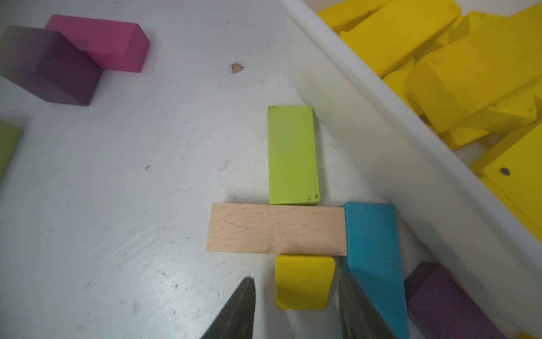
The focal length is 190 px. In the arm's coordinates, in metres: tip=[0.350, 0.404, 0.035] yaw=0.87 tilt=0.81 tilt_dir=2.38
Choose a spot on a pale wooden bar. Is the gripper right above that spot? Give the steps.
Pale wooden bar: at (275, 229)
Going straight down, the gripper lands at: (293, 285)
Offset right in the picture ≈ -0.008 m
Offset up in the picture ≈ 0.026 m
Picture right, in the arm's axes = (cos(yaw), sin(yaw)) = (cos(0.87), sin(0.87)) = (0.645, 0.764)
Picture up, in the arm's axes = (-sin(yaw), cos(yaw)) = (-0.764, 0.645)
Move = offset right * picture right + offset up * picture up = -0.008 * (0.645, 0.764) + 0.026 * (-0.764, 0.645) = (-0.025, 0.011) m
New position = tip + move = (0.350, 0.404) + (-0.025, 0.011) = (0.325, 0.415) m
Distance to move = sqrt((-0.025)^2 + 0.011^2) = 0.027 m
Lined up (within 0.02 m)? 0.027 >= 0.02, so no
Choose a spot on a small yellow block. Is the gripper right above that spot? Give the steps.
Small yellow block: at (305, 283)
Going straight down, the gripper lands at: (293, 285)
Offset right in the picture ≈ 0.007 m
Offset up in the picture ≈ 0.002 m
Picture right, in the arm's axes = (cos(yaw), sin(yaw)) = (cos(0.87), sin(0.87)) = (0.645, 0.764)
Picture up, in the arm's axes = (-sin(yaw), cos(yaw)) = (-0.764, 0.645)
Move = offset right * picture right + offset up * picture up = 0.007 * (0.645, 0.764) + 0.002 * (-0.764, 0.645) = (0.003, 0.007) m
New position = tip + move = (0.350, 0.404) + (0.003, 0.007) = (0.353, 0.411) m
Distance to move = sqrt(0.003^2 + 0.007^2) = 0.008 m
Lined up (within 0.02 m)? 0.008 < 0.02, so yes
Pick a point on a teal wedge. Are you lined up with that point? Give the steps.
Teal wedge: at (373, 243)
Going straight down, the gripper lands at: (293, 285)
Offset right in the picture ≈ 0.041 m
Offset up in the picture ≈ 0.019 m
Picture right, in the arm's axes = (cos(yaw), sin(yaw)) = (cos(0.87), sin(0.87)) = (0.645, 0.764)
Picture up, in the arm's axes = (-sin(yaw), cos(yaw)) = (-0.764, 0.645)
Move = offset right * picture right + offset up * picture up = 0.041 * (0.645, 0.764) + 0.019 * (-0.764, 0.645) = (0.012, 0.044) m
New position = tip + move = (0.350, 0.404) + (0.012, 0.044) = (0.362, 0.448) m
Distance to move = sqrt(0.012^2 + 0.044^2) = 0.046 m
Lined up (within 0.02 m)? 0.046 >= 0.02, so no
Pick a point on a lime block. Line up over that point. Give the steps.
Lime block: at (293, 155)
Going straight down, the gripper lands at: (293, 285)
Offset right in the picture ≈ 0.001 m
Offset up in the picture ≈ 0.065 m
Picture right, in the arm's axes = (cos(yaw), sin(yaw)) = (cos(0.87), sin(0.87)) = (0.645, 0.764)
Picture up, in the arm's axes = (-sin(yaw), cos(yaw)) = (-0.764, 0.645)
Move = offset right * picture right + offset up * picture up = 0.001 * (0.645, 0.764) + 0.065 * (-0.764, 0.645) = (-0.049, 0.043) m
New position = tip + move = (0.350, 0.404) + (-0.049, 0.043) = (0.301, 0.447) m
Distance to move = sqrt((-0.049)^2 + 0.043^2) = 0.065 m
Lined up before the move (within 0.02 m)? 0.065 >= 0.02, so no
